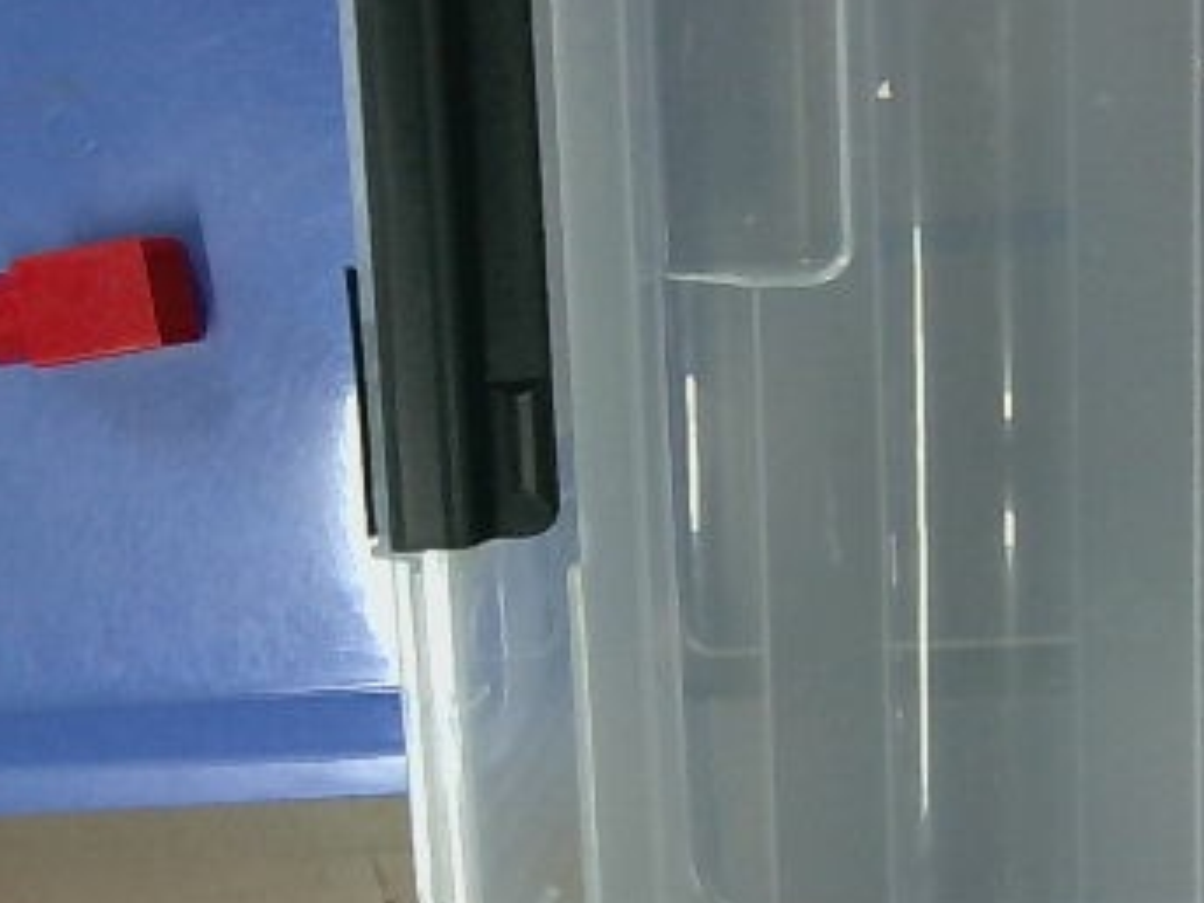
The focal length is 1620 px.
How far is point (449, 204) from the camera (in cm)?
30.8
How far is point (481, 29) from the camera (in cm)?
30.8
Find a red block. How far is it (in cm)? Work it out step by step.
Location: (120, 295)
Endpoints: (71, 250), (89, 357)
Span in the image = sqrt((89 - 71)^2 + (357 - 250)^2) = 109 px
Physical span ≈ 3.0 cm
Distance = focal length * physical span / span in the image = 1620 * 3.0 / 109 = 44.6 cm
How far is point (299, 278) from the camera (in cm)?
47.7
